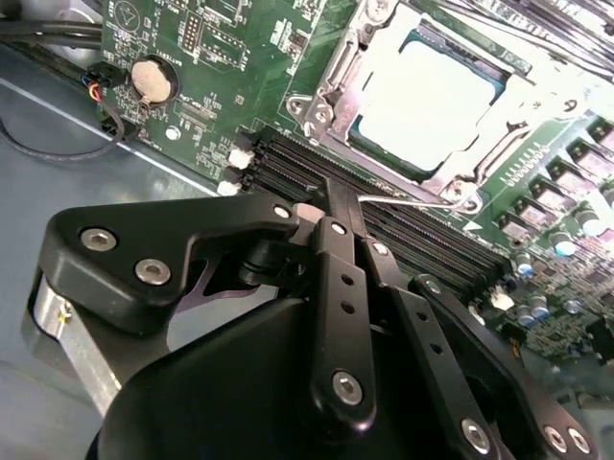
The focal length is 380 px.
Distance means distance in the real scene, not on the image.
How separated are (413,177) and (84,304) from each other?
144 millimetres

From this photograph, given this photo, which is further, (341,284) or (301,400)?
(341,284)

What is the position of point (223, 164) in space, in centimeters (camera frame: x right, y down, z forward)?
(-4.4, -3.4, 20.4)

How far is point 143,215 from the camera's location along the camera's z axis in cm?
8.6

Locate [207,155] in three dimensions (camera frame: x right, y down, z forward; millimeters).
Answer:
(-52, -38, 203)

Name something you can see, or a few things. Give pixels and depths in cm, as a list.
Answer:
- coin battery (154, 79): 17.7 cm
- cpu (422, 91): 14.9 cm
- metal-framed socket (321, 96): 16.3 cm

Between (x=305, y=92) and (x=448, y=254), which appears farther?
(x=448, y=254)

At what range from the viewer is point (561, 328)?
214mm

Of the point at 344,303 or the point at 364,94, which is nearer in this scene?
the point at 344,303

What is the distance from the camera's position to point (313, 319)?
0.079m

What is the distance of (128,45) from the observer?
6.97 inches

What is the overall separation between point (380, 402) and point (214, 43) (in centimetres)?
15.7

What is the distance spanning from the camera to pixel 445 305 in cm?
11.5

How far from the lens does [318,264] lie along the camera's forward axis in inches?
3.91

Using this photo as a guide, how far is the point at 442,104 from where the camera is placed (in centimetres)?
15.0

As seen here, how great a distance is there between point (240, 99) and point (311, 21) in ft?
0.158

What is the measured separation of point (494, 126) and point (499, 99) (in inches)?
0.43

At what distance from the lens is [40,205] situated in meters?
0.161
